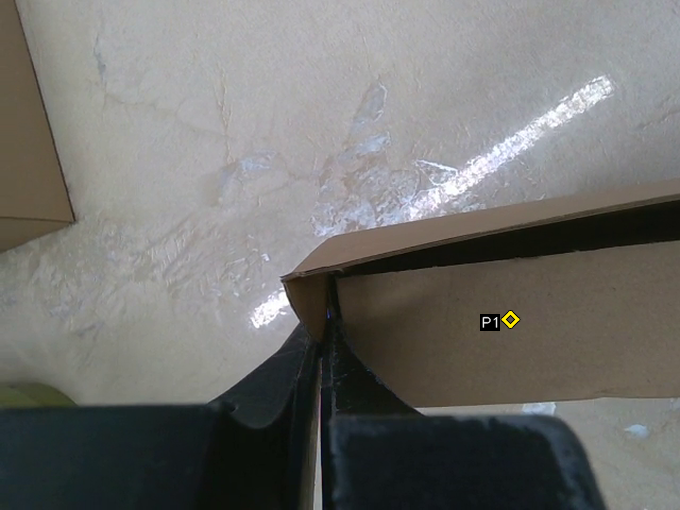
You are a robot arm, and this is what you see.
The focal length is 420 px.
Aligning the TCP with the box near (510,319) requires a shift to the right.
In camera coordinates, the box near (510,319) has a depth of 14.1 centimeters.
